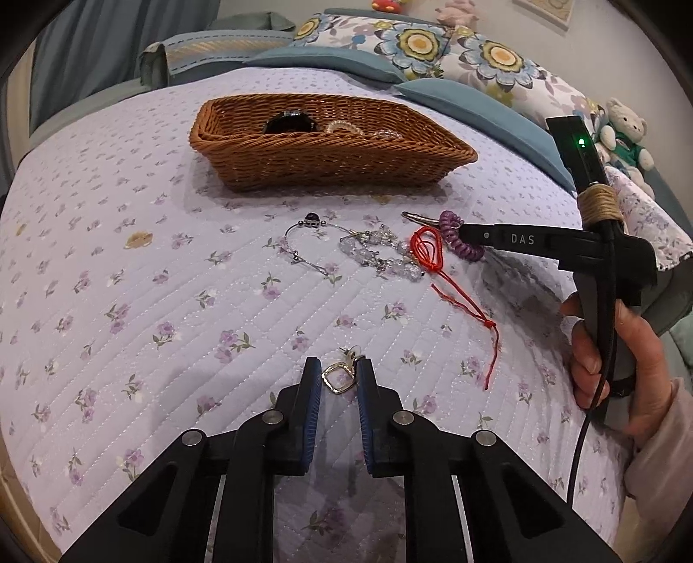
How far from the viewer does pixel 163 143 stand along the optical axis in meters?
0.255

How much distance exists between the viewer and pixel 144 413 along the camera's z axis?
3.42 inches

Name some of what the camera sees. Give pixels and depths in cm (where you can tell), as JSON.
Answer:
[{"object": "lilac quilt", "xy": [130, 303], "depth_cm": 11.7}, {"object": "small square silver ring", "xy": [337, 379]}]

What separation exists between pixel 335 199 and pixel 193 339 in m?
0.167

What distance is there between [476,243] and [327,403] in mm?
183

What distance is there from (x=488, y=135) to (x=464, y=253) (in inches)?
25.76

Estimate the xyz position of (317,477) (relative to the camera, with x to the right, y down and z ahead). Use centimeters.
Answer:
(-1.0, 7.4, 9.1)

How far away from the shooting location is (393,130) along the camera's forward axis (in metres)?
0.337

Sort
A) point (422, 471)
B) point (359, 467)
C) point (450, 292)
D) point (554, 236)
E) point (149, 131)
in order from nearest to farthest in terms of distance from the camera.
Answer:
point (422, 471) < point (359, 467) < point (554, 236) < point (450, 292) < point (149, 131)

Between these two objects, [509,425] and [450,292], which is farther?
[450,292]

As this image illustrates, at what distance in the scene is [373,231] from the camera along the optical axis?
0.670ft

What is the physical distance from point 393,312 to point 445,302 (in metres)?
0.041

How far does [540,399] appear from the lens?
0.418ft

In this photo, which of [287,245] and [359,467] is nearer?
[359,467]

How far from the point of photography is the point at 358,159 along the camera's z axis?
208 mm

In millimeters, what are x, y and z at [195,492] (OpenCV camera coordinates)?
(-37, 50, 47)

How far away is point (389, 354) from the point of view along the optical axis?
137mm

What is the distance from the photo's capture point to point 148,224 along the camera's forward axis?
0.520 feet
